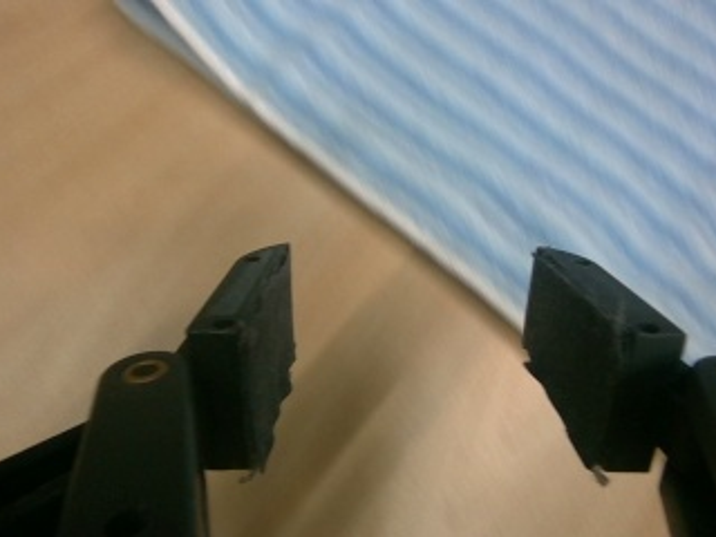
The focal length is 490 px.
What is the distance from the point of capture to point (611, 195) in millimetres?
184

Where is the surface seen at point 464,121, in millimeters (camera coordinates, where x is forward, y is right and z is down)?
(187, 41, -57)

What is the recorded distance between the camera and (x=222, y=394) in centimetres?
7.6

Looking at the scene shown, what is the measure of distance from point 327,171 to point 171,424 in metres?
0.127

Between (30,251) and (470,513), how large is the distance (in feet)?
0.523

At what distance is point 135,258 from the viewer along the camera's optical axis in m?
0.158

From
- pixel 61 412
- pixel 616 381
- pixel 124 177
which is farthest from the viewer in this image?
pixel 124 177

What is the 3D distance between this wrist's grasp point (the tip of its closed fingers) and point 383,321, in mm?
48

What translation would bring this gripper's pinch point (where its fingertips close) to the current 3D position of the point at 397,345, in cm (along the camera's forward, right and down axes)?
(4.5, 0.1, 1.8)

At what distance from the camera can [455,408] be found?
15.4cm

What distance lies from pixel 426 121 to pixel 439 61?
30mm

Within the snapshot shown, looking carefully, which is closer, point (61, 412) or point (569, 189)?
point (61, 412)

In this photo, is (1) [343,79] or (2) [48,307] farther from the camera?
(1) [343,79]

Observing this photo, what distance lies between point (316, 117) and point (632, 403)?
14.3 centimetres

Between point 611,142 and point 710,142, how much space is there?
4.5cm

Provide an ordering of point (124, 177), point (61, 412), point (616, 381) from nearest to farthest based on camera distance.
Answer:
point (616, 381)
point (61, 412)
point (124, 177)

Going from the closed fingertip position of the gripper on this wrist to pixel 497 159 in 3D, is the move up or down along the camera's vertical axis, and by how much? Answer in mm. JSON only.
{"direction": "up", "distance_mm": 49}

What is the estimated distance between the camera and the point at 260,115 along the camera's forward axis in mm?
178

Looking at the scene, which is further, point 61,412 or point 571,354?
point 61,412

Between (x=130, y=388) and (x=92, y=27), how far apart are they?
0.565 ft

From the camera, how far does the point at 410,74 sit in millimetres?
191

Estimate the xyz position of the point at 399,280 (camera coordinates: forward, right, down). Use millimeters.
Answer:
(165, 14, 4)

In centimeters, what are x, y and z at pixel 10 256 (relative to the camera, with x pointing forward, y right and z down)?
(15.4, -11.0, -0.4)

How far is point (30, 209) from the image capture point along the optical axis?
0.523 feet

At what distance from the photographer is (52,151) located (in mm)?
166

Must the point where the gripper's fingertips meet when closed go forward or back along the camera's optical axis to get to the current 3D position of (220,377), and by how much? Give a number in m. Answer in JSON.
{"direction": "back", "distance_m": 0.038}

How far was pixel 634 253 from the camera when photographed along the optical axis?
0.582 ft
